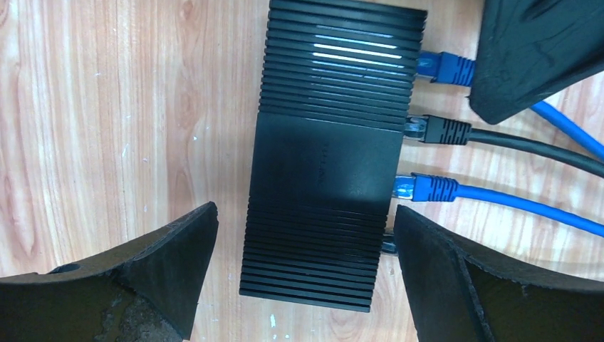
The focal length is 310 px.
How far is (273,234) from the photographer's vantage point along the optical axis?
14.4 centimetres

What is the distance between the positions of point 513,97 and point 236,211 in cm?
13.6

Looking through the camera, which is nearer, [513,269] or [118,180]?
[513,269]

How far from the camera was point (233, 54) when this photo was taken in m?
0.155

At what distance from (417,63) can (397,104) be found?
0.060 ft

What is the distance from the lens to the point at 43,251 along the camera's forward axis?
0.178 m

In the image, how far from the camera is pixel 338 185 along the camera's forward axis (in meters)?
0.139

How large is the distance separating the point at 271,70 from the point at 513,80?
0.089m

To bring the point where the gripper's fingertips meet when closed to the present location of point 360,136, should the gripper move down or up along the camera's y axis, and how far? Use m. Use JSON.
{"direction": "up", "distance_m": 0.034}

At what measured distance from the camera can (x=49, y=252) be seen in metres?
0.178

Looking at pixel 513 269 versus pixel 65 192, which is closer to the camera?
pixel 513 269

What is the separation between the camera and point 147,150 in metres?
0.166

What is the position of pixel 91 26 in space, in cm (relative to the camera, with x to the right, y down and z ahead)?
(-11.0, -7.5, 15.5)

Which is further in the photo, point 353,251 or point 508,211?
point 508,211

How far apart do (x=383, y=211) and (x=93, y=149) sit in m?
0.157

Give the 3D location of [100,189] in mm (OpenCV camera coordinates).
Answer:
(-116, 9, 170)

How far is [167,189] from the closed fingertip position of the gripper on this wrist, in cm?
7.9

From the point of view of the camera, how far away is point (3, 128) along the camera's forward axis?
16.5 centimetres

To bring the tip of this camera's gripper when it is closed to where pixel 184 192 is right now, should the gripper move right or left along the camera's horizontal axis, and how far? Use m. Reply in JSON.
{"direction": "left", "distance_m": 0.066}

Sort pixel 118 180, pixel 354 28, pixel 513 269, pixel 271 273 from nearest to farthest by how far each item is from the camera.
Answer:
pixel 513 269 → pixel 354 28 → pixel 271 273 → pixel 118 180

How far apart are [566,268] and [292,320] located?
159 mm

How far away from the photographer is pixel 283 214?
142 mm

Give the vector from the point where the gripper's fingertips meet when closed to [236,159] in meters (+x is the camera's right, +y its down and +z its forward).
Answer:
(-0.037, -0.025, 0.016)

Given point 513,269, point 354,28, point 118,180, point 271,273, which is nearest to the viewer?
point 513,269

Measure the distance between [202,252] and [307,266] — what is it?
49 mm

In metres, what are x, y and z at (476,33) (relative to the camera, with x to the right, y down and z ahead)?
(0.083, -0.069, 0.150)

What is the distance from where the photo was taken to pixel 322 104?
13.3 cm
